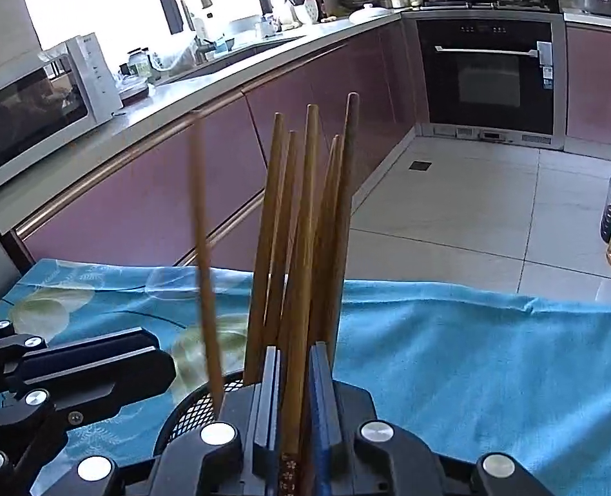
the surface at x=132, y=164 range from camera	32.1 inches.
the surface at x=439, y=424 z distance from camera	9.1 inches.
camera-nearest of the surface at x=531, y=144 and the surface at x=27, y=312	The surface at x=27, y=312.
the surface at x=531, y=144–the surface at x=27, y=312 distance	93.9 inches.
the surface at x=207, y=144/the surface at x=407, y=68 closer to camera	The surface at x=207, y=144.
